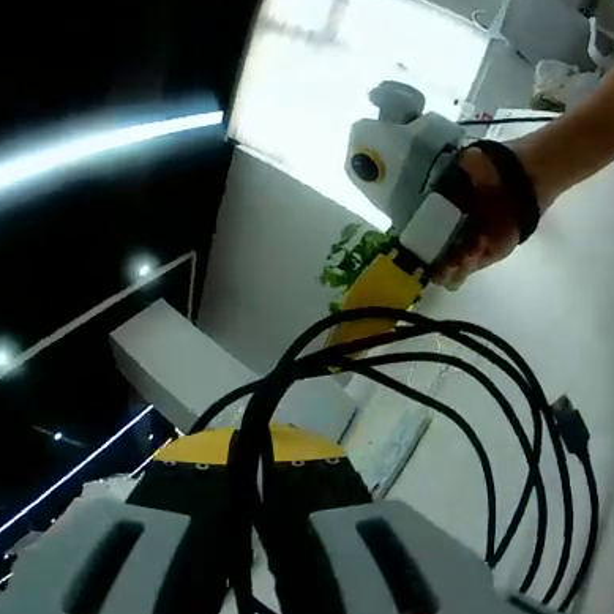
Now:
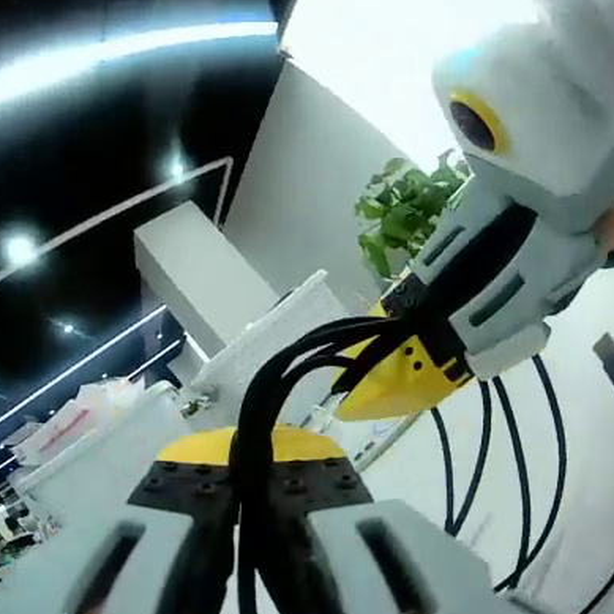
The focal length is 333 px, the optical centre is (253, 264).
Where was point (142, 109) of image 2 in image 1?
[105, 210]
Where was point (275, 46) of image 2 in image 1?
[223, 135]
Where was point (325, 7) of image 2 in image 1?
[265, 87]
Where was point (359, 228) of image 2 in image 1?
[327, 297]
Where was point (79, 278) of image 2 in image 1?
[62, 384]
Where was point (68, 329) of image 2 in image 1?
[58, 436]
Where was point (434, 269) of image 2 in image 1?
moved
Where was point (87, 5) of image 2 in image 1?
[44, 109]
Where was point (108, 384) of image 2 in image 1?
[111, 480]
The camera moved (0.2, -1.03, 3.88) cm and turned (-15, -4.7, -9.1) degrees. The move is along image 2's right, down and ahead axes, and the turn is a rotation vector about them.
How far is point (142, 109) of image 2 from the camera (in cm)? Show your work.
Match in image 1: (105, 210)
Lens distortion: too large to triangulate
Depth ≈ 236.0 cm
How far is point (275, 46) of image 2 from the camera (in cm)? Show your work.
Match in image 1: (223, 135)
Lens distortion: too large to triangulate
Depth ≈ 264.1 cm
